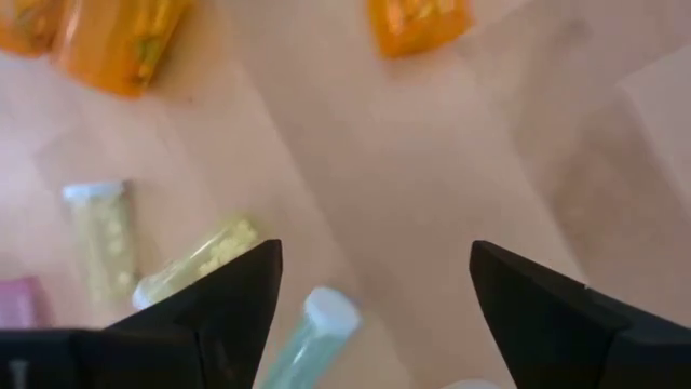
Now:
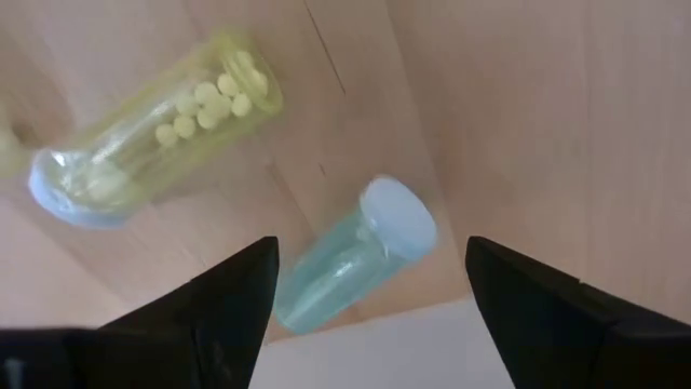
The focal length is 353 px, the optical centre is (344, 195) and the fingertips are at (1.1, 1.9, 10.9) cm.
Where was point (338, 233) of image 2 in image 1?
[294, 340]
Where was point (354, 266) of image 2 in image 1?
[305, 350]
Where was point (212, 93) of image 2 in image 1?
[228, 244]
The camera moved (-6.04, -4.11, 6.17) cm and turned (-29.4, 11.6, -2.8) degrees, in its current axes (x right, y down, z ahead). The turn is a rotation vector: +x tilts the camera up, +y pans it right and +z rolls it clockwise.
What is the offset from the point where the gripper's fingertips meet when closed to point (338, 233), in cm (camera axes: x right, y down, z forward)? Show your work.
In image 1: (294, 340)
Lens distortion: small
Without the rotation = (294, 340) rotated by (29.4, -11.6, 2.8) degrees = (220, 149)
Disparity in x = 220 − 338 = -118 px
Pixels from centre = 220 − 344 = -124 px
Depth = (focal length × move right − pixels from centre × move ahead) / disparity = (353 × (-6.04) − (-124) × 6.17) / (-118) = (-2132.12 − (-765.08)) / (-118) = -1367.04 / (-118) = 11.6 cm
Right of the camera = (x − centre x) × depth / focal length = (338 − 344) × 11.6 / 353 = -0.2 cm
Down from the camera = (y − centre y) × depth / focal length = (233 − 195) × 11.6 / 353 = 1.2 cm
From the fingertips = (right, down, depth) − fingertips = (-0.2, 1.2, 11.6) − (1.1, 1.9, 10.9) = (-1.3, -0.7, 0.7) cm
Is that point where the fingertips would close? maybe
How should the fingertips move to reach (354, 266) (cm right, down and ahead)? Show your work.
In image 1: (305, 350)
Lens distortion: small
Without the rotation = (305, 350) rotated by (29.4, -11.6, 2.8) degrees = (232, 158)
Disparity in x = 232 − 354 = -122 px
Pixels from centre = 232 − 344 = -112 px
Depth = (focal length × move right − pixels from centre × move ahead) / disparity = (353 × (-6.04) − (-112) × 6.17) / (-122) = (-2132.12 − (-691.04)) / (-122) = -1441.08 / (-122) = 11.8 cm
Right of the camera = (x − centre x) × depth / focal length = (354 − 344) × 11.8 / 353 = 0.3 cm
Down from the camera = (y − centre y) × depth / focal length = (266 − 195) × 11.8 / 353 = 2.4 cm
From the fingertips = (right, down, depth) − fingertips = (0.3, 2.4, 11.8) − (1.1, 1.9, 10.9) = (-0.8, 0.5, 0.9) cm
Is that point where the fingertips would close? maybe
